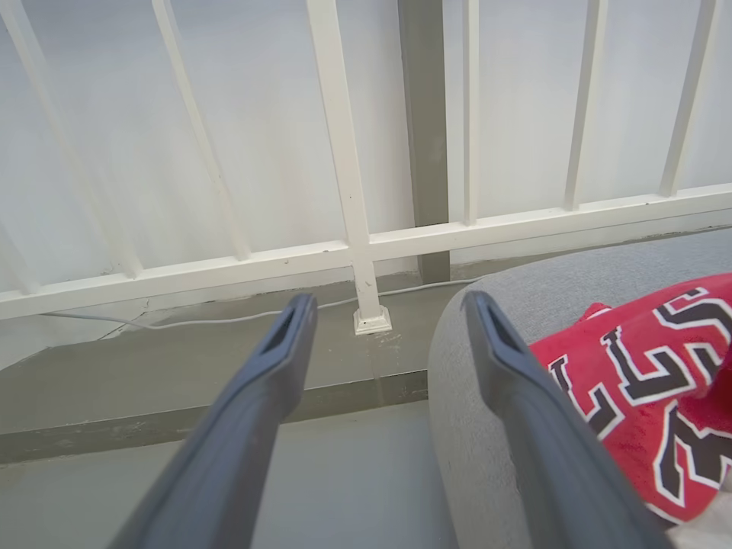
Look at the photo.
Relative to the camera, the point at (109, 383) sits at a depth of 28.0 in.
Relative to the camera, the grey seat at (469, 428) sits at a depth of 11.5 in.
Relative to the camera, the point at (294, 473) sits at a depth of 22.9 in.
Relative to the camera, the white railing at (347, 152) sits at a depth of 22.8 in.
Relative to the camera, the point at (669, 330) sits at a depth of 5.7 in.
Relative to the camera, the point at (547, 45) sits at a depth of 28.9 in.
